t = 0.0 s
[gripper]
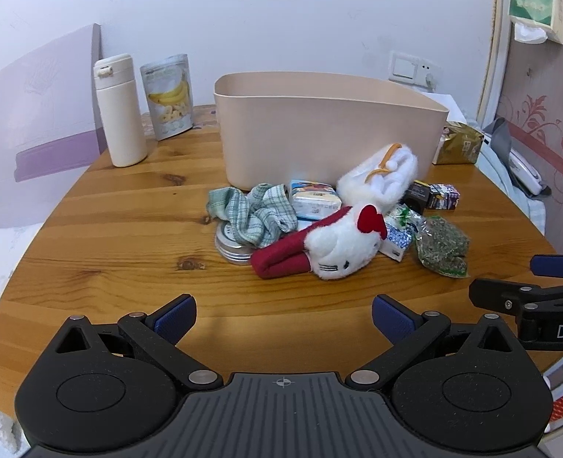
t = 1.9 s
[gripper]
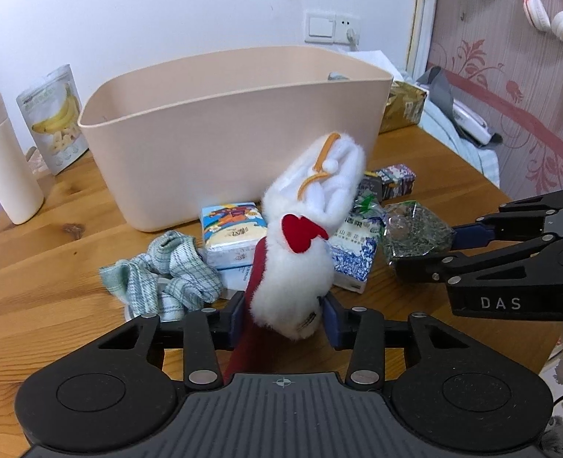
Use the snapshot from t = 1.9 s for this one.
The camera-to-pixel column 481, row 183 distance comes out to 311 millimeters.
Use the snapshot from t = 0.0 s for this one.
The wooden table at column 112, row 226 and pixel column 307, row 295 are 229 millimeters apart.
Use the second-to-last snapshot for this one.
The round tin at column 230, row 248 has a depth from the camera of 227 millimeters.
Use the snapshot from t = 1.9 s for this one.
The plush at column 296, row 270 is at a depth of 130 millimeters.
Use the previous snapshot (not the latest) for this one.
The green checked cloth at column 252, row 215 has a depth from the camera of 225 millimeters.
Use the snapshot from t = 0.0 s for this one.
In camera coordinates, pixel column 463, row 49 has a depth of 578 millimeters.
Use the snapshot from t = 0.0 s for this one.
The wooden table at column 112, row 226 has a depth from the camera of 272 millimeters.
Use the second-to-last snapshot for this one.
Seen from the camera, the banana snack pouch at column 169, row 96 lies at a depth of 436 millimeters.
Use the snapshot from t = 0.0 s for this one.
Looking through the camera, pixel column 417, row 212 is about 262 millimeters away.
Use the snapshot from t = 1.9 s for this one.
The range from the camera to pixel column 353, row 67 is 286 millimeters.
